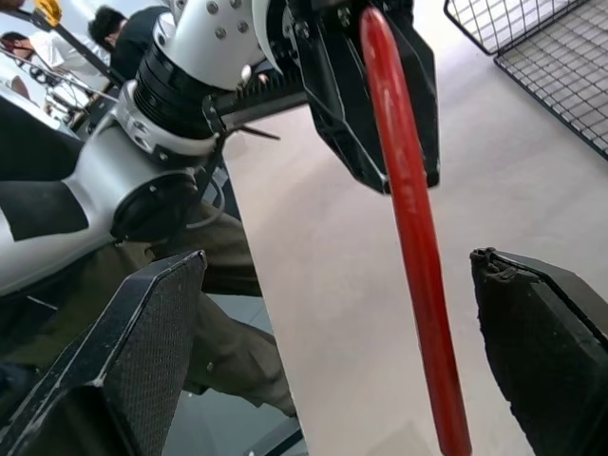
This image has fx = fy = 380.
Along the camera's viewing axis, the opener at pixel x=411, y=237 is three inches out.
The z-distance from the camera to the spot at x=245, y=195 is nineteen inches.
Looking at the spot at x=527, y=72 and the spot at x=351, y=418, the one further back is the spot at x=527, y=72.
The Euclidean distance from the opener at pixel x=411, y=237 to the spot at x=319, y=40 measures three inches.
Measured point to point, the spot at x=176, y=390 and the spot at x=245, y=195 are sixteen inches apart.
The segment joining the spot at x=351, y=418 and the spot at x=567, y=375 has a length of seven inches.
The distance separating the spot at x=527, y=72 and the spot at x=562, y=190 is roughly five inches.
The distance between the lens and the spot at x=562, y=190 is nine inches.
